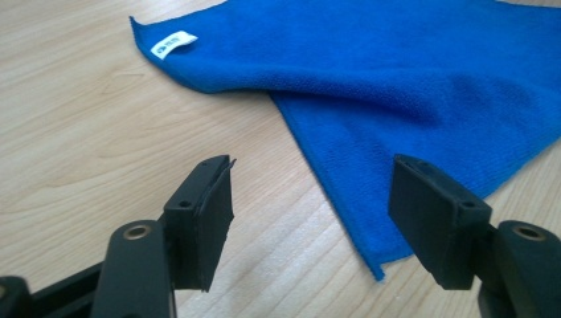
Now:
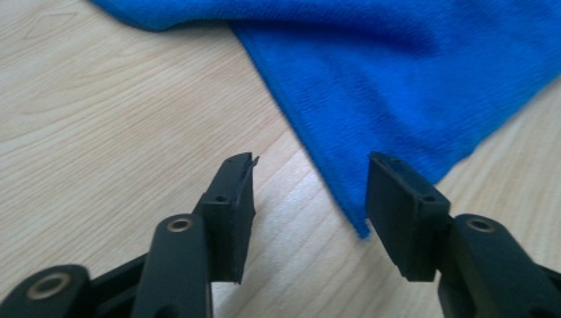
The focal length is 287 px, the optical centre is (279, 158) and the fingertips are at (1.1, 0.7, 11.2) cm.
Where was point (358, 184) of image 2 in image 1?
[375, 233]
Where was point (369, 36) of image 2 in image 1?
[384, 110]
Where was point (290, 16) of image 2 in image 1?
[321, 91]
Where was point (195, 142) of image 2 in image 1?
[239, 190]
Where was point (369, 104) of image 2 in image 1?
[384, 166]
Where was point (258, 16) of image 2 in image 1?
[295, 89]
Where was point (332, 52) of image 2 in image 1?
[353, 120]
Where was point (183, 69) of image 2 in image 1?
[229, 127]
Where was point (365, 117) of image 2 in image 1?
[380, 177]
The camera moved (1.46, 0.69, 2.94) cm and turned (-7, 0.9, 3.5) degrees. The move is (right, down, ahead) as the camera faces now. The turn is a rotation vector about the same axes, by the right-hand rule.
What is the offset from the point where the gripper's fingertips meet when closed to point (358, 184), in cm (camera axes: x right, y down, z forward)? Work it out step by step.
Match in image 1: (375, 233)
Lens distortion: small
Corrected for the turn = (375, 233) rotated by (7, -0.9, -3.5) degrees = (371, 191)
Parallax in x = 371 − 358 = 13 px
Pixels from centre = 371 − 279 = 92 px
Depth = (focal length × move right − pixels from centre × move ahead) / parallax = (287 × 1.46 − 92 × 2.94) / 13 = (419.02 − 270.48) / 13 = 148.54 / 13 = 11.4 cm
Right of the camera = (x − centre x) × depth / focal length = (358 − 279) × 11.4 / 287 = 3.1 cm
Down from the camera = (y − centre y) × depth / focal length = (184 − 158) × 11.4 / 287 = 1.0 cm
From the fingertips = (right, down, depth) − fingertips = (3.1, 1.0, 11.4) − (1.1, 0.7, 11.2) = (2.0, 0.3, 0.2) cm
Between the fingers? maybe
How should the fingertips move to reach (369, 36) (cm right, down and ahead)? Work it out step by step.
Match in image 1: (384, 110)
Lens distortion: small
Corrected for the turn = (384, 110) rotated by (7, -0.9, -3.5) degrees = (378, 67)
Parallax in y = 67 − 36 = 31 px
Pixels from centre = 67 − 158 = -91 px
Depth = (focal length × move down − pixels from centre × move ahead) / parallax = (287 × 0.69 − (-91) × 2.94) / 31 = (198.03 − (-267.54)) / 31 = 465.57 / 31 = 15.0 cm
Right of the camera = (x − centre x) × depth / focal length = (369 − 279) × 15.0 / 287 = 4.7 cm
Down from the camera = (y − centre y) × depth / focal length = (36 − 158) × 15.0 / 287 = -6.4 cm
From the fingertips = (right, down, depth) − fingertips = (4.7, -6.4, 15.0) − (1.1, 0.7, 11.2) = (3.6, -7.1, 3.8) cm
Between the fingers? no
